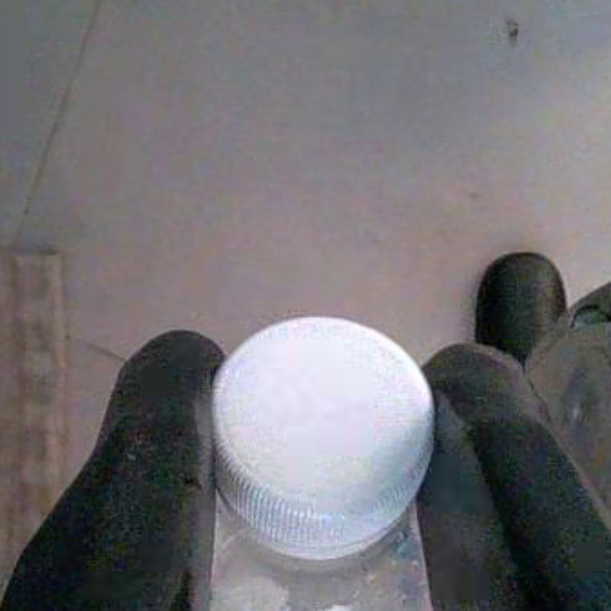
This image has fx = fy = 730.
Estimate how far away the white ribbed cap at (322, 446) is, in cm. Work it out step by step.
True span ≈ 2.9 cm
Endpoints: (322, 318), (322, 557)
Span in pixels = 557 - 318 = 239 px
Distance from the camera = focal length * true span / span in pixels = 730 * 2.9 / 239 = 8.9 cm
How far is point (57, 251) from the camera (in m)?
0.67
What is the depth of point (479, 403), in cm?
8.1
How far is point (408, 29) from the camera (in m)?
0.59
